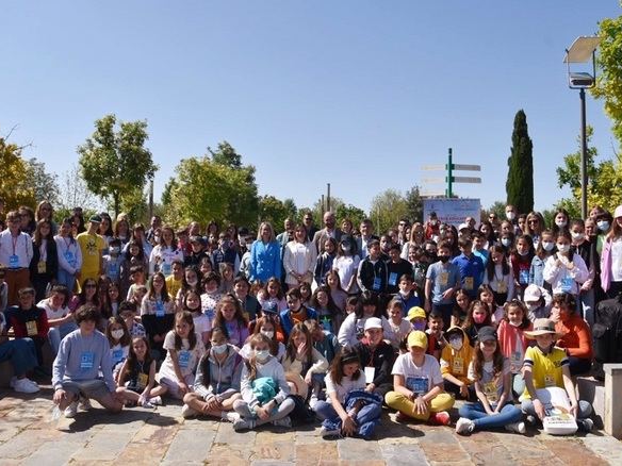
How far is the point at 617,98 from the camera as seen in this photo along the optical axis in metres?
15.7

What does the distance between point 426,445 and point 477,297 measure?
3129 mm

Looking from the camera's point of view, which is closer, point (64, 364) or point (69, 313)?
point (64, 364)

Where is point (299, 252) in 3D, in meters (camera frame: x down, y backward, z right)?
(0.31, -9.47, -0.18)

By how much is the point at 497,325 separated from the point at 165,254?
5034mm

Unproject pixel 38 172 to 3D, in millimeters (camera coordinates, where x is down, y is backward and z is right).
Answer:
(-4641, -46471, -20994)

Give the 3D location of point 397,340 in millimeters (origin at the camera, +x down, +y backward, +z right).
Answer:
(1331, -7482, 1068)

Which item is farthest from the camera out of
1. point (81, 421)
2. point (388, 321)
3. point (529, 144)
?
point (529, 144)

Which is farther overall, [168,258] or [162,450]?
[168,258]

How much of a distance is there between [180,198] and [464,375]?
3630 cm

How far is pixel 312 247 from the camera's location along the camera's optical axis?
31.4 ft

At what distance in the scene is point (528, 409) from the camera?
6167 mm

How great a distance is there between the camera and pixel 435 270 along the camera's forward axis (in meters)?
8.45

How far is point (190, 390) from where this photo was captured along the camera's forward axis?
677 cm

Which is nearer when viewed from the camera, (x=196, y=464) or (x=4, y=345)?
(x=196, y=464)

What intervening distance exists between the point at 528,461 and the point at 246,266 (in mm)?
5692

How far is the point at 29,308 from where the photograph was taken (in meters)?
7.54

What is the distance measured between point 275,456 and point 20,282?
16.2 ft

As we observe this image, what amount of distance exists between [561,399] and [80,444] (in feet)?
15.5

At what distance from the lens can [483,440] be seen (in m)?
5.75

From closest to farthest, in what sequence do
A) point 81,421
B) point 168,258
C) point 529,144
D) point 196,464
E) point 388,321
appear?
point 196,464, point 81,421, point 388,321, point 168,258, point 529,144

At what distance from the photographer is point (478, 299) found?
779 centimetres

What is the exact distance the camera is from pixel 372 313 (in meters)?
7.74
